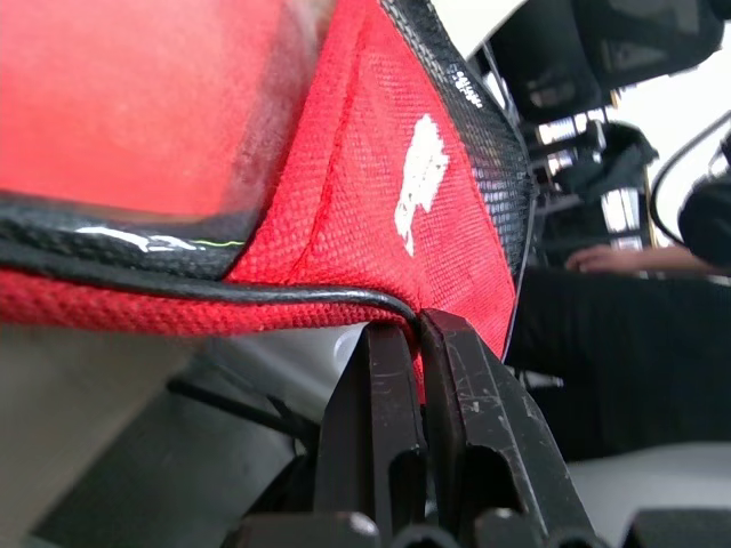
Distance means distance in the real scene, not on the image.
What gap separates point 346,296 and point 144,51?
0.201 feet

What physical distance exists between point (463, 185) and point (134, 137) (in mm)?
107

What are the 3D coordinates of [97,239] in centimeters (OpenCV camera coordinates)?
(-4.1, -0.6, 6.8)

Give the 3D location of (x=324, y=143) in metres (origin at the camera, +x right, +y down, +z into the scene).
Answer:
(-0.008, -0.025, 0.085)

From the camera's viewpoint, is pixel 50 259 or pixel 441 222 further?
pixel 441 222

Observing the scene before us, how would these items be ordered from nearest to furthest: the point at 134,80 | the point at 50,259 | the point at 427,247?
the point at 50,259 < the point at 134,80 < the point at 427,247

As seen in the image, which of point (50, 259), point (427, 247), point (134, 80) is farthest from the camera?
point (427, 247)

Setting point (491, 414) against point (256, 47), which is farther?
point (256, 47)

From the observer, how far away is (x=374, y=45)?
0.117 meters

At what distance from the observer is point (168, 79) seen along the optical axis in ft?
0.285

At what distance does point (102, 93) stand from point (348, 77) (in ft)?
0.164

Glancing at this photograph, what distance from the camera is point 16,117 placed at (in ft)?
0.243

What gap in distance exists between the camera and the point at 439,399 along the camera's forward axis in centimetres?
7.0

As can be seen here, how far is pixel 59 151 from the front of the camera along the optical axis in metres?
0.073

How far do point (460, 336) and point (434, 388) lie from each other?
0.037 feet

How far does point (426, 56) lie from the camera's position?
17.9 cm

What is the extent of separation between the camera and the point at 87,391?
9.1 centimetres

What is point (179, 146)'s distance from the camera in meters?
0.085

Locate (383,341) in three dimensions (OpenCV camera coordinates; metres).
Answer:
(0.003, 0.011, 0.078)

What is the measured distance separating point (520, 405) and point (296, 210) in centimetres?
4.7

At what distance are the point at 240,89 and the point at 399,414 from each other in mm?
72

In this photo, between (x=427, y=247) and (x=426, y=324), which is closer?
(x=426, y=324)

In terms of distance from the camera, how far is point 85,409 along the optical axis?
91 millimetres
